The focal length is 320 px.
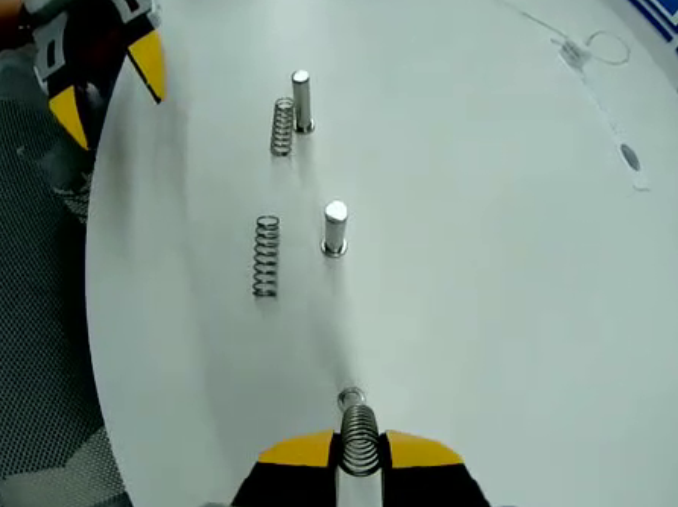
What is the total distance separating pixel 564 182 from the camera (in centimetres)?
24.4

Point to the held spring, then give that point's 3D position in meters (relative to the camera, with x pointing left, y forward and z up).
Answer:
(359,440), at (-0.007, 0.107, -0.071)

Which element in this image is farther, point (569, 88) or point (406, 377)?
point (569, 88)

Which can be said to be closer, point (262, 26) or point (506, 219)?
point (506, 219)

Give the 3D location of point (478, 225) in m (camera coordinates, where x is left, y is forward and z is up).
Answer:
(-0.103, 0.225, 0.023)

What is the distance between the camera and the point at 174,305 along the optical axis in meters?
0.20

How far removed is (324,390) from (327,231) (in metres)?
0.10

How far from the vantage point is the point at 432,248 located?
0.22 metres

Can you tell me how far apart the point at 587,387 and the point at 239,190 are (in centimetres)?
32.0

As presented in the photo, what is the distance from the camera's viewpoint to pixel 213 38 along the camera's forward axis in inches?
11.06

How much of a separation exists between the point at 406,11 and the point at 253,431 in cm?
45.3

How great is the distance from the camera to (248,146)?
23.6 centimetres

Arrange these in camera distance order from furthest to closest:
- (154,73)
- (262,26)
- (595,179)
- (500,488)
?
(262,26), (595,179), (500,488), (154,73)

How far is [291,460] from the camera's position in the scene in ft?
0.25

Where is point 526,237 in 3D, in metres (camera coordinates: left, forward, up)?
(-0.148, 0.224, 0.015)

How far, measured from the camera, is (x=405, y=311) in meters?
0.20

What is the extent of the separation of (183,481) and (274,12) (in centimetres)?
46.3

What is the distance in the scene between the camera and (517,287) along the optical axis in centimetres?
21.2
